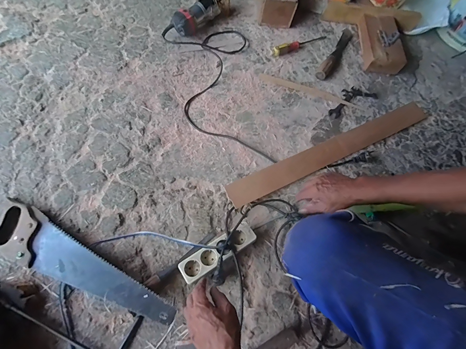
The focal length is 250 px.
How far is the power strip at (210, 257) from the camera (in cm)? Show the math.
Opposite edges: (182, 275), (252, 229)
Actual size across the view ~ 21.1 cm
Size in the image = sqrt((252 - 182)**2 + (275 - 229)**2) = 84 px
Depth = focal length * actual size / size in the image = 250 * 21.1 / 84 = 62.8 cm
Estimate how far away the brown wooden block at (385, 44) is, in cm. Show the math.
Opposite edges: (382, 15), (382, 73)
Actual size across the view ~ 21.5 cm
Size in the image = 73 - 15 = 58 px
Depth = focal length * actual size / size in the image = 250 * 21.5 / 58 = 92.7 cm
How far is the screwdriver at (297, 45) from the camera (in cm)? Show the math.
Opposite edges: (272, 53), (326, 36)
Actual size across the view ~ 20.8 cm
Size in the image = sqrt((326 - 272)**2 + (53 - 36)**2) = 57 px
Depth = focal length * actual size / size in the image = 250 * 20.8 / 57 = 91.2 cm
